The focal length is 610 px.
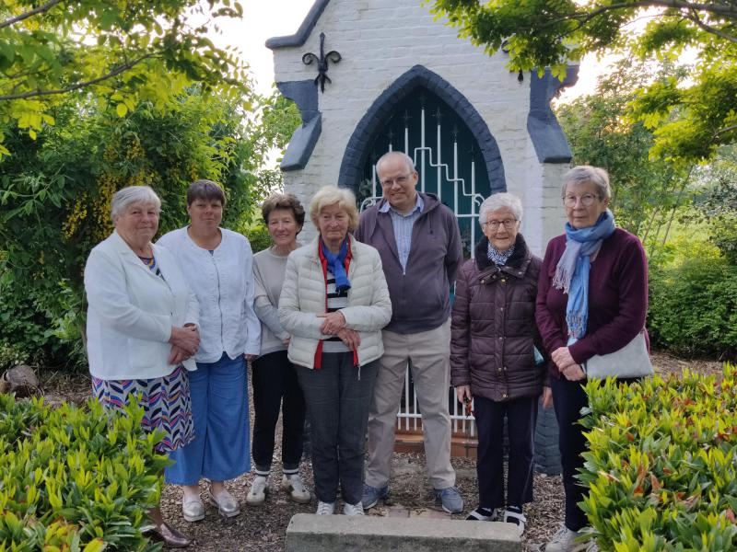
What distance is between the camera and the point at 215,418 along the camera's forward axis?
3.68 meters

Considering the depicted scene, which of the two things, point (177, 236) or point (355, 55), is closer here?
point (177, 236)

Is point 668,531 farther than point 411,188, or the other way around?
point 411,188

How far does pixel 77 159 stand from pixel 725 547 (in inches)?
211

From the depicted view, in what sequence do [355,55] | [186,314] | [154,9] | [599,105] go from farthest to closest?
[599,105]
[355,55]
[186,314]
[154,9]

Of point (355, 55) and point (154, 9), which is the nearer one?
point (154, 9)

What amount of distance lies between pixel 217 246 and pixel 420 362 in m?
1.43

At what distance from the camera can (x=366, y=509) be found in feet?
13.0

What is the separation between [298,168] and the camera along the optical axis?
498cm

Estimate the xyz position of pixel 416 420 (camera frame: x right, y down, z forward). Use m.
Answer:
(0.42, 1.27, 5.35)

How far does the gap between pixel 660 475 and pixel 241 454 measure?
2545 mm

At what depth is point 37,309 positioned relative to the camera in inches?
286

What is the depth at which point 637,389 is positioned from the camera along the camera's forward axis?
275 cm

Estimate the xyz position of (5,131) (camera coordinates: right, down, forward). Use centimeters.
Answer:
(-253, -101, 425)

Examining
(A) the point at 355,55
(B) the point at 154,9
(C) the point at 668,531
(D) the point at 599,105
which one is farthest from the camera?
(D) the point at 599,105

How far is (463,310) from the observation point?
348 cm

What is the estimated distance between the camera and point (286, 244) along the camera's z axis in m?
3.76

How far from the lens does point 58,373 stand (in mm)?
7465

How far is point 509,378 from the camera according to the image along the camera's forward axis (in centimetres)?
336

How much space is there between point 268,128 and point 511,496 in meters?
9.28

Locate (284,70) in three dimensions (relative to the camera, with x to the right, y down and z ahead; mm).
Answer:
(-698, -1704, 5055)

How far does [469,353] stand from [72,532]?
7.65 ft

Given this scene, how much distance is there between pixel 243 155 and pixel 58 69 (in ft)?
16.5
